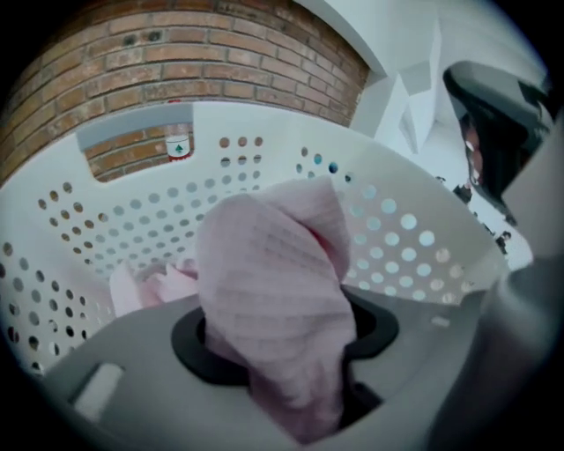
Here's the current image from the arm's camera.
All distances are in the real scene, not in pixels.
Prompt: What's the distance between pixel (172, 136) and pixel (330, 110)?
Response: 0.754 m

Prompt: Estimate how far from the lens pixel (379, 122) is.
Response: 0.607 m

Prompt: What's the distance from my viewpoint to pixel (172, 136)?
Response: 0.238 m

